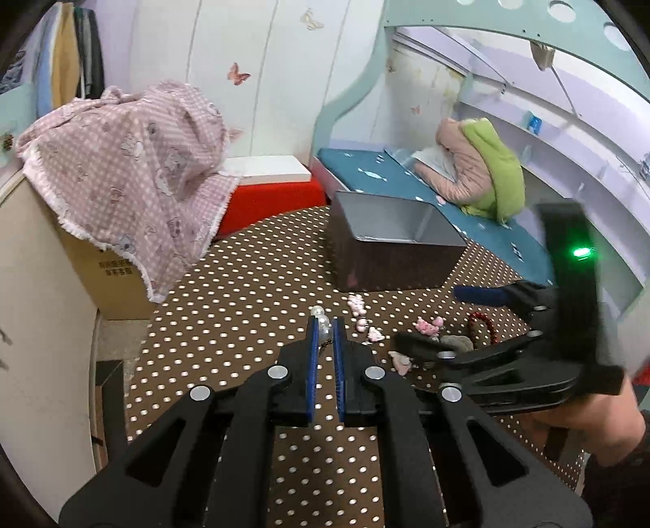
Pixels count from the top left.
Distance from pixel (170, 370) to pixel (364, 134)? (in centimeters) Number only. 169.6
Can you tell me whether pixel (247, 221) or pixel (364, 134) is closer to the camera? pixel (247, 221)
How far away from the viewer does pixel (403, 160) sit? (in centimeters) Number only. 153.8
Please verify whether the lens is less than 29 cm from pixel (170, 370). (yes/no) yes
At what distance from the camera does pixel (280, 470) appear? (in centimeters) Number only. 12.2
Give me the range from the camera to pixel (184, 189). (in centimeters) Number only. 86.6
